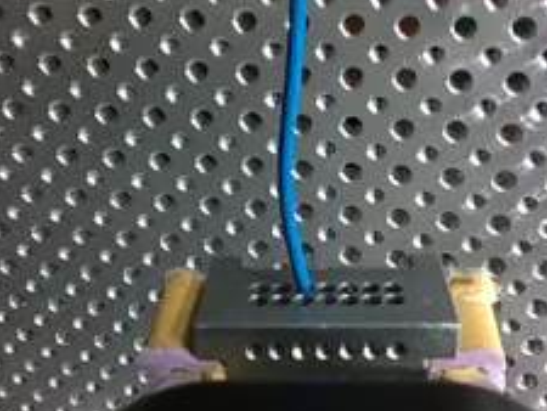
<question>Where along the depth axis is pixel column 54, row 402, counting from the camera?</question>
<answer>39.3 cm</answer>
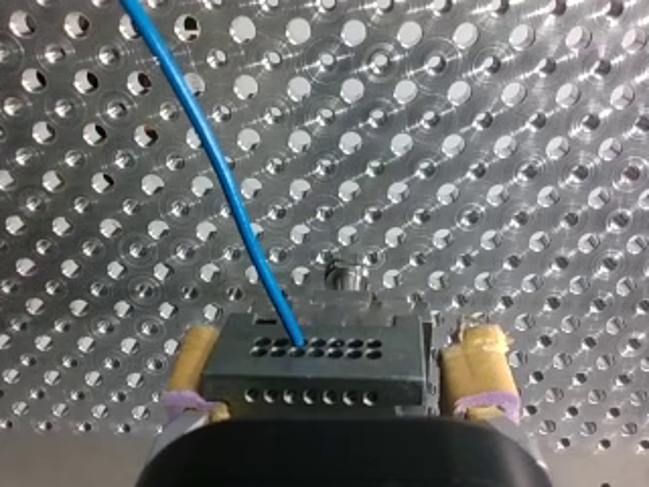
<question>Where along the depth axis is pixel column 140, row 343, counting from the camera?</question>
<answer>28.5 cm</answer>
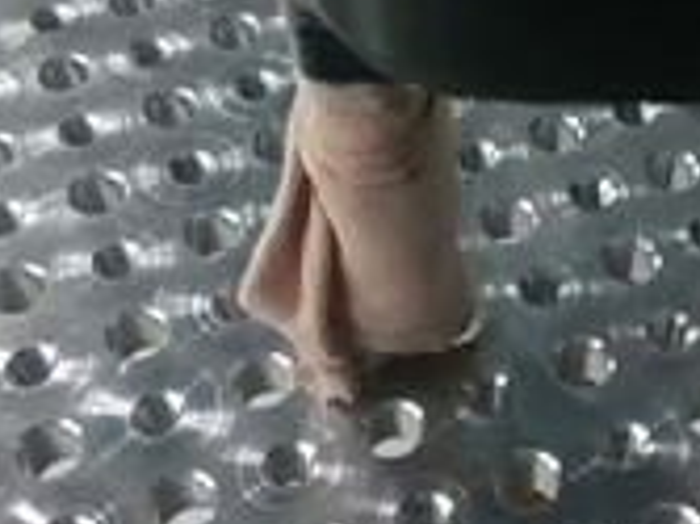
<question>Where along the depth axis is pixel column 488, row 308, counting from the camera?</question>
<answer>18.6 cm</answer>
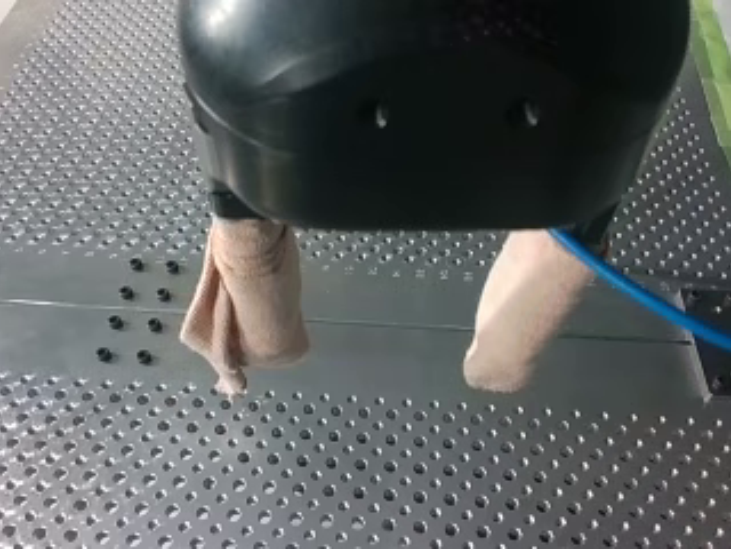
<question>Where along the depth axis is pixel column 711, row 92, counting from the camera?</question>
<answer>74.9 cm</answer>
